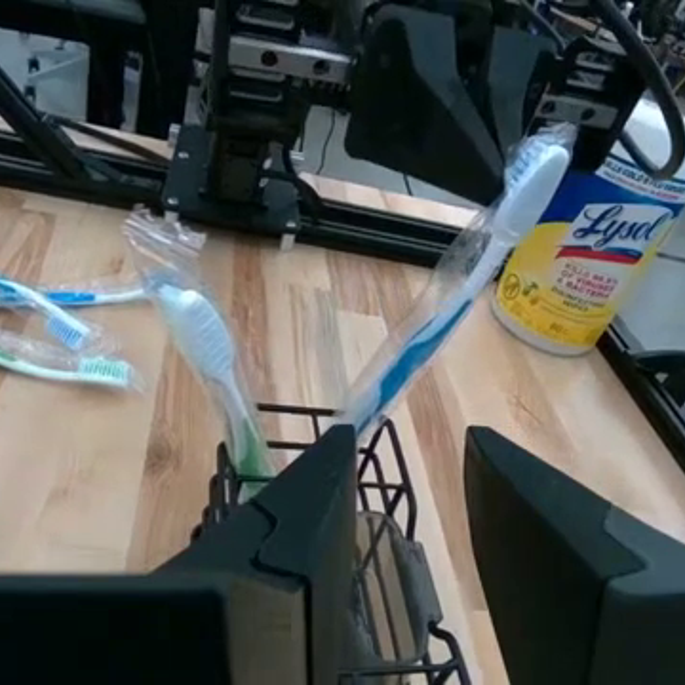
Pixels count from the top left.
* **the blue-and-white toothbrush @ 71,332 lateral side relative to the gripper:** left
* **forward gap from the gripper tips along the gripper's axis to the blue-and-white toothbrush @ 71,332:** 29 centimeters
